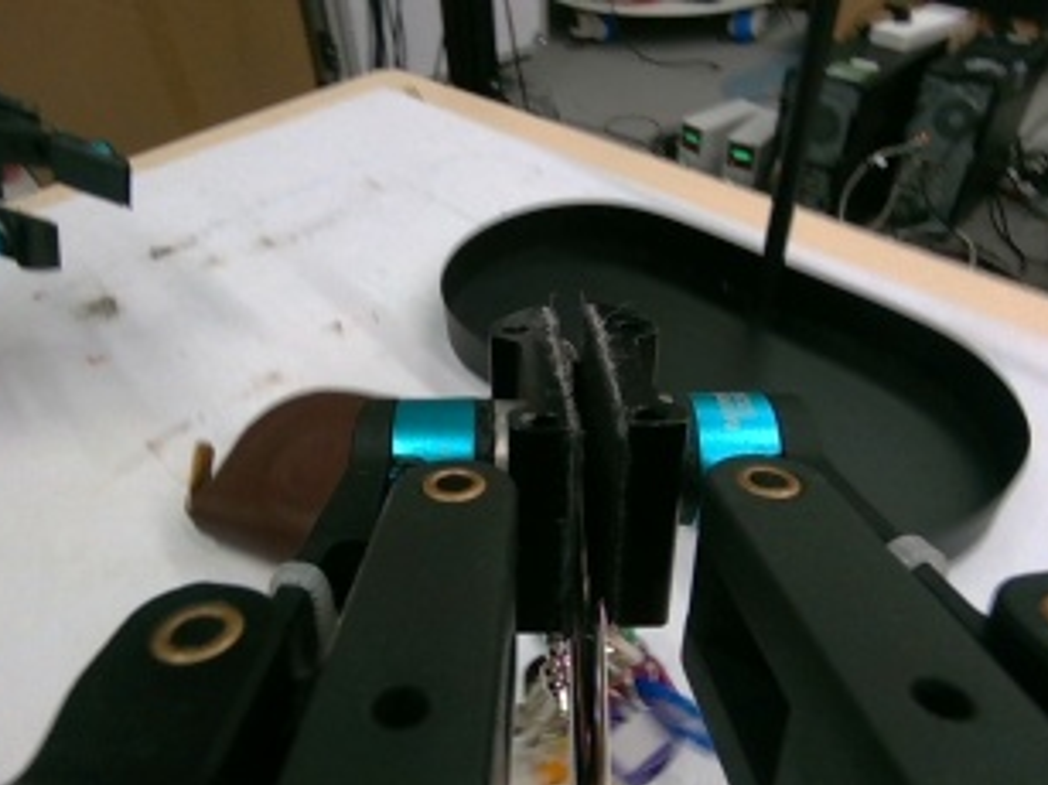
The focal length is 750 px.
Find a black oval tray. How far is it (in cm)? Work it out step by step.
Pixel: (916, 414)
Edges: (458, 252), (1021, 463)
Span in the image = √((1021 - 458)² + (463 - 252)²) = 601 px
True span ≈ 29.5 cm
Distance from the camera = focal length · true span / span in the image = 750 · 29.5 / 601 = 36.8 cm
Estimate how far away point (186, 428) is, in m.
0.37
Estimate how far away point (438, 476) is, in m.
0.08
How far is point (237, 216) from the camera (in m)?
0.53
